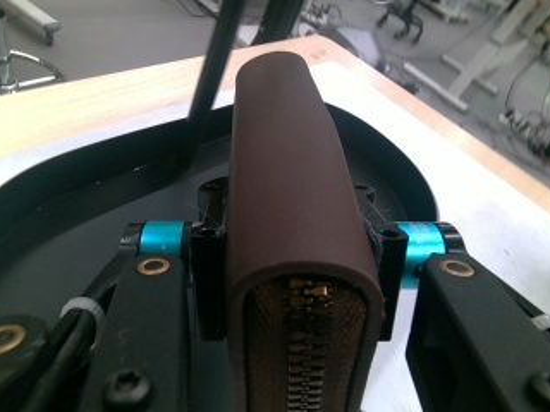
Between point 85,222 and the brown zippered pouch located at 298,198, the greater distance from the camera belongs to point 85,222.
Point 306,50 is more remote from the camera than point 391,285 by 37.7 cm.
The real-world distance between the brown zippered pouch located at 298,198 and point 306,50 is approximately 42.8 cm.
Point 148,263 sits 7.7 cm from the camera.
Point 543,62 is more remote from the camera than point 79,30 by 178.6 cm.
In camera coordinates, point 81,69 has a depth of 130.7 cm.
The actual distance between point 85,222 and point 148,263 is close to 12.5 cm.
The distance of point 391,285 from point 543,62 is about 404.3 cm.
